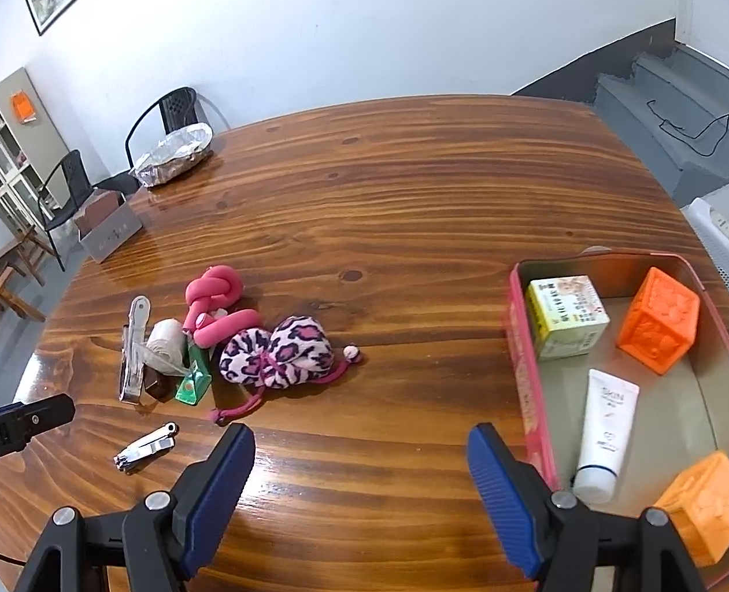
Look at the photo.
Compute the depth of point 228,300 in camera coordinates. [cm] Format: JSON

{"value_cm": 33.3}

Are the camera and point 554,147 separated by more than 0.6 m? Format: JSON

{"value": false}

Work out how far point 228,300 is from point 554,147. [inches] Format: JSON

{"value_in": 19.4}

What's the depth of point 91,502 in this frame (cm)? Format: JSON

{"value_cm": 22.1}

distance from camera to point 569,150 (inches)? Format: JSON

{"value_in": 17.4}

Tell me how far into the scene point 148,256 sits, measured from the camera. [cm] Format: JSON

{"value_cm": 45.3}

